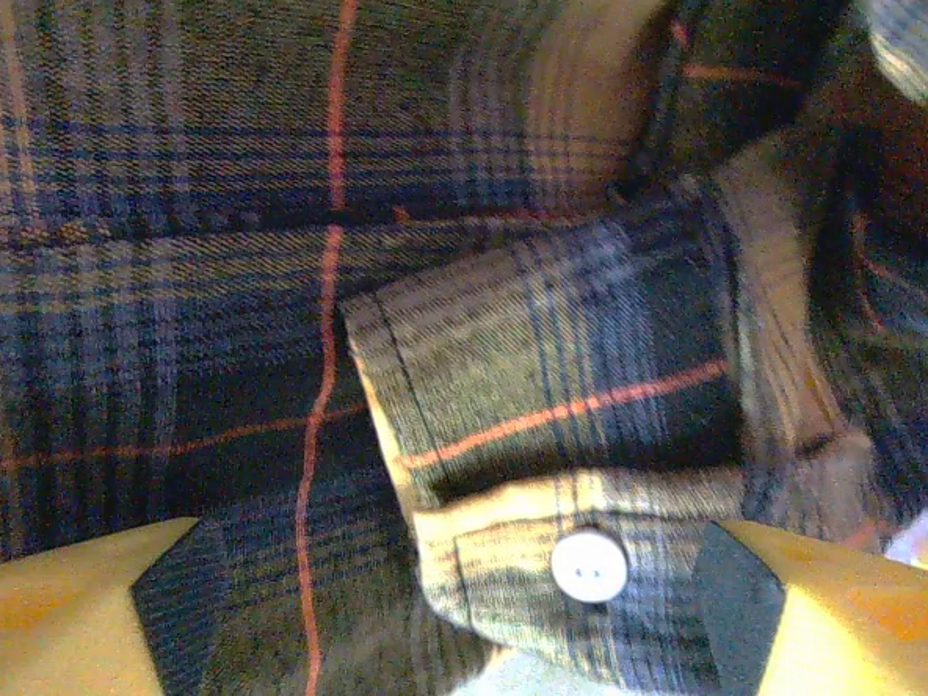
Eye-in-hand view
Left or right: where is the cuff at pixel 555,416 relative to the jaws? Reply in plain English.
right

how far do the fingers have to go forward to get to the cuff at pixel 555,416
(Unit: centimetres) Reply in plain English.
1.3 centimetres forward.

